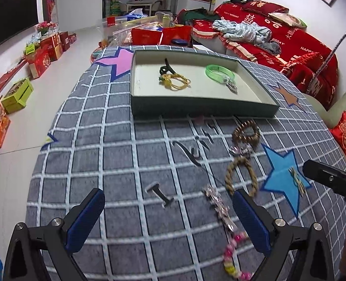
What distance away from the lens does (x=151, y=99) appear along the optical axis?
20.5cm

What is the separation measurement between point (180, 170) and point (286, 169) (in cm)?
18.0

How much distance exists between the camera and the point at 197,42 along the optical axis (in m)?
2.043

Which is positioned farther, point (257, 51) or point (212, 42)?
point (212, 42)

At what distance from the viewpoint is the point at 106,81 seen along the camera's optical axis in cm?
27.8

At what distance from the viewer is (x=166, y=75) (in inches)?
11.27

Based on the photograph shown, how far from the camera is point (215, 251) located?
0.123 metres

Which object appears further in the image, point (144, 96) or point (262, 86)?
point (262, 86)

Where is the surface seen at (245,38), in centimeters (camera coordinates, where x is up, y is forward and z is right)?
(103.6, 117.5, 74.4)

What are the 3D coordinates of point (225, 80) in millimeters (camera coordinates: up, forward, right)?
(138, 321, 120)

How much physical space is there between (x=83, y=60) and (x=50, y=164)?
205.7 centimetres

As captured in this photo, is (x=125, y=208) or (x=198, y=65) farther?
(x=198, y=65)

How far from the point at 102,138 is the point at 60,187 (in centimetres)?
8.6

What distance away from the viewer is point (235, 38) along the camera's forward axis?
123.7 centimetres

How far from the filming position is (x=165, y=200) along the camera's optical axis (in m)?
0.154

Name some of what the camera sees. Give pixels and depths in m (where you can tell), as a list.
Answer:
- red-covered sofa (278,33)
- pale blue cloth (244,31): 1.160 m

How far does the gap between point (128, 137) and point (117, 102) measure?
0.078m

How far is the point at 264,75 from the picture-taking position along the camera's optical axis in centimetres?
44.8
